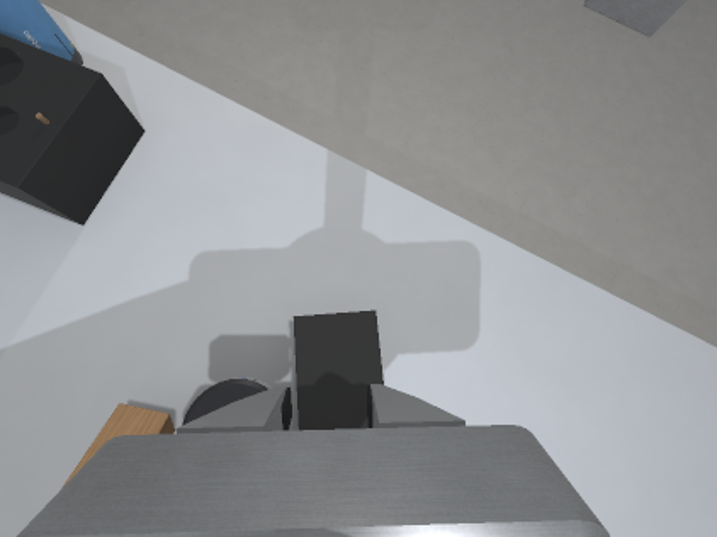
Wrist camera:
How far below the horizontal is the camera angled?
74 deg
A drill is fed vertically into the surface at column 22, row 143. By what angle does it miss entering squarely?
0 deg
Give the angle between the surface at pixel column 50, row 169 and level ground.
90 deg
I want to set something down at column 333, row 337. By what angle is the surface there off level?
0 deg
